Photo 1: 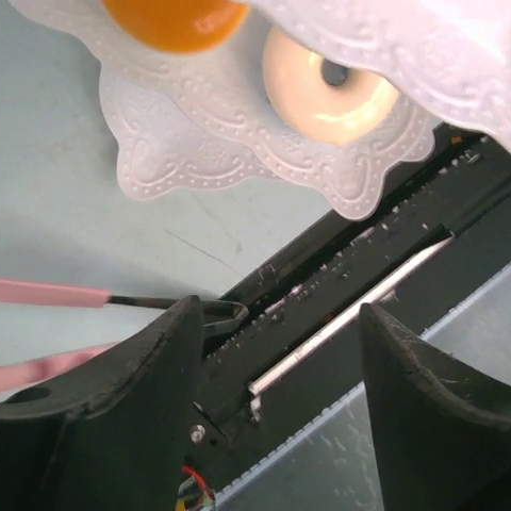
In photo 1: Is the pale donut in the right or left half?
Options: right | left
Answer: right
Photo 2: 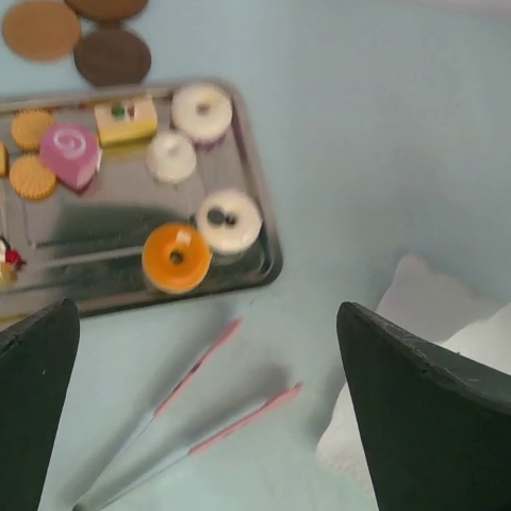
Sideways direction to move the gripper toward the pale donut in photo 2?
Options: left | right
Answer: left
